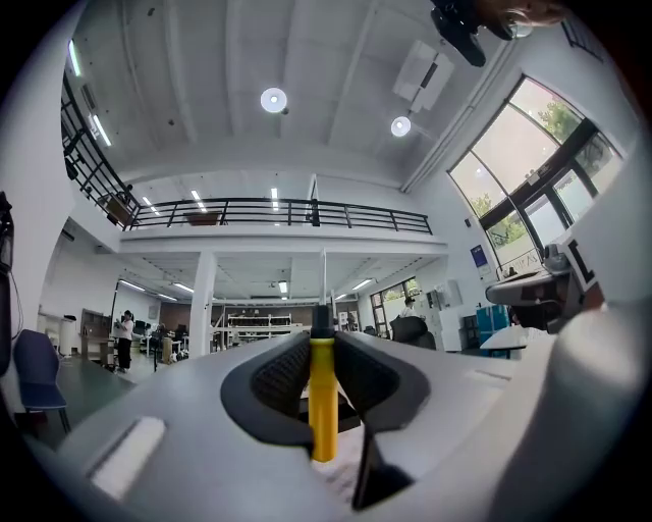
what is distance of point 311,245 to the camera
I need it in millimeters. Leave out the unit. 2722
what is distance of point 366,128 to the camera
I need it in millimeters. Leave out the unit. 3920
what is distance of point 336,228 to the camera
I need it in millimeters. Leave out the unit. 2884
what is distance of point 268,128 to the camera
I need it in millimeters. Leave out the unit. 3828
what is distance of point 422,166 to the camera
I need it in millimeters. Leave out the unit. 3936
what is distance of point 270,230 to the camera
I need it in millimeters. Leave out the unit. 2549
